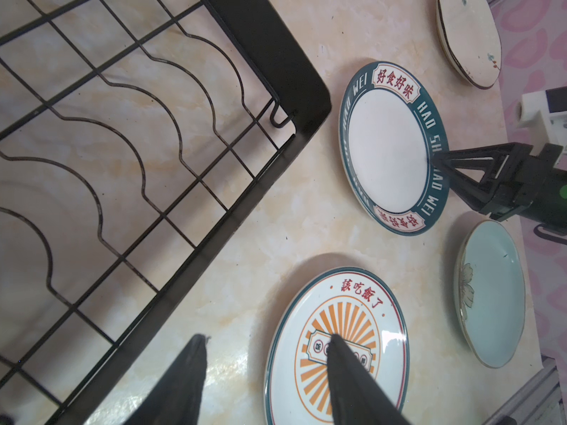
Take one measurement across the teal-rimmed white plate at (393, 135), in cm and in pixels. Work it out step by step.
Physical span ≈ 20.2 cm
Edge pixels: (380, 61), (408, 235)
Span in pixels = √((408 − 380)² + (235 − 61)²) = 176 px
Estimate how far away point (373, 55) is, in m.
0.317
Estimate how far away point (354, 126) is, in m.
0.282
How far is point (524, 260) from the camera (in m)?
0.462
